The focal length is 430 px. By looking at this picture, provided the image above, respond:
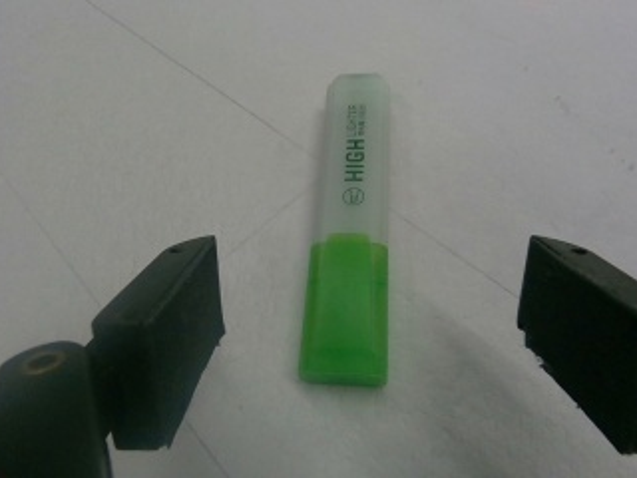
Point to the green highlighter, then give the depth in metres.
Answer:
[347,234], 0.132 metres

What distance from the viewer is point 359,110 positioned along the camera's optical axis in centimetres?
16.0

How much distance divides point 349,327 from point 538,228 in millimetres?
76

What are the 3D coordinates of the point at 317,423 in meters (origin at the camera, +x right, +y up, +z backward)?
(0.000, -0.050, -0.118)

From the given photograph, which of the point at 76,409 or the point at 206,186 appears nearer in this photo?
the point at 76,409

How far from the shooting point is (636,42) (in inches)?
7.42

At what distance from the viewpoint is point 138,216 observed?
0.535ft

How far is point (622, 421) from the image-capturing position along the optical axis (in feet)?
0.224

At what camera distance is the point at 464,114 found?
0.572 feet

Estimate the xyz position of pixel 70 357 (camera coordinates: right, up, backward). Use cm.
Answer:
(-3.6, -1.7, -6.4)

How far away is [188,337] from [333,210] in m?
0.071

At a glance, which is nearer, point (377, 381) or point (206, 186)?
point (377, 381)

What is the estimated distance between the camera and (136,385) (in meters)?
0.067

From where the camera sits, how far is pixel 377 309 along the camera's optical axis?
0.119m

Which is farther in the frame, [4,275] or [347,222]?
[4,275]

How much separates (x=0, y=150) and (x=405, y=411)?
7.77 inches

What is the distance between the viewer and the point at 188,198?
0.165 metres

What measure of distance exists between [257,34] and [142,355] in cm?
19.5
